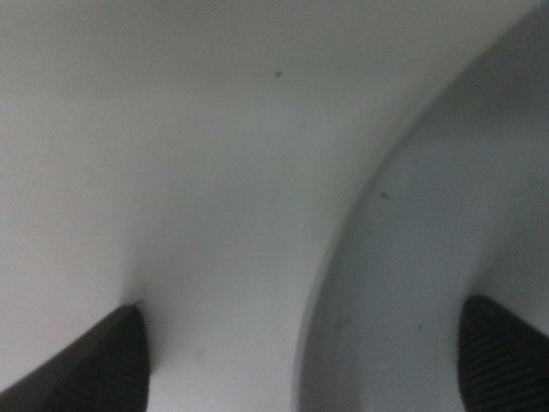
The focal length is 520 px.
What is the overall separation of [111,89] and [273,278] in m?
0.05

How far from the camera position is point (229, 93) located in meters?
0.11

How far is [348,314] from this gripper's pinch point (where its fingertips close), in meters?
0.01

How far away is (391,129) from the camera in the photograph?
0.11 metres

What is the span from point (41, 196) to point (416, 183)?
3.16 inches

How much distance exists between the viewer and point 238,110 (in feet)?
0.35

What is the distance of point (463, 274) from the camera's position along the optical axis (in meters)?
0.12

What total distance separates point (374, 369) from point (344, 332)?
0.01m

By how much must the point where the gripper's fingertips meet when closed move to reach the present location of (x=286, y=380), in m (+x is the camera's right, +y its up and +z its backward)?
(-0.004, -0.013, -0.006)

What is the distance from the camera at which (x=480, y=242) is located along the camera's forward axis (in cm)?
11.7

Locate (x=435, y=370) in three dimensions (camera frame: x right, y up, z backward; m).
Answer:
(0.040, -0.041, -0.127)

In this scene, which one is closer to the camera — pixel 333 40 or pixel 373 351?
pixel 333 40

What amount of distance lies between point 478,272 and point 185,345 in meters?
0.07

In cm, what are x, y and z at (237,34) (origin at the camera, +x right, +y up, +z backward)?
(-0.7, 3.4, -10.2)

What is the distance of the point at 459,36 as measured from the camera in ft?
0.34

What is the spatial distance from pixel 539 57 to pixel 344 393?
0.287 ft

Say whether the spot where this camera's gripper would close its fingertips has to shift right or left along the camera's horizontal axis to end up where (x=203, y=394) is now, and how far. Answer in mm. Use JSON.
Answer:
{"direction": "left", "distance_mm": 25}

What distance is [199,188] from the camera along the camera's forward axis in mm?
112

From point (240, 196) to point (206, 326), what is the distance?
0.108ft

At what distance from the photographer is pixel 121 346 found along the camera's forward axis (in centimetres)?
10.3

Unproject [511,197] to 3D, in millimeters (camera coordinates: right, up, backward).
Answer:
(53, 2, -114)

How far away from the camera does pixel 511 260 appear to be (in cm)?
11.9
